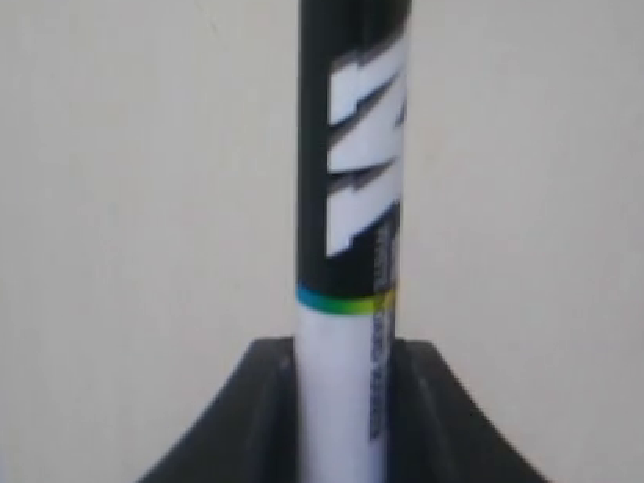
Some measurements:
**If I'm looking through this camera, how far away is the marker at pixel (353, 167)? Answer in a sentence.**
The camera sees the marker at pixel (353, 167) at a depth of 9.0cm.

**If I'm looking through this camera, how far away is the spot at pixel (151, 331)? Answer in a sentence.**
The camera sees the spot at pixel (151, 331) at a depth of 28.9cm.

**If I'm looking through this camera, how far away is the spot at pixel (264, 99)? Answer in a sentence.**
The camera sees the spot at pixel (264, 99) at a depth of 21.8cm.

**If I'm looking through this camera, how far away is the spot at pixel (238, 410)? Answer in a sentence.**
The camera sees the spot at pixel (238, 410) at a depth of 9.4cm.

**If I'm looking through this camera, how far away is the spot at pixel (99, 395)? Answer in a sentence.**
The camera sees the spot at pixel (99, 395) at a depth of 32.6cm.

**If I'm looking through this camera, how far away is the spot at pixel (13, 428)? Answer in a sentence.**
The camera sees the spot at pixel (13, 428) at a depth of 38.2cm.

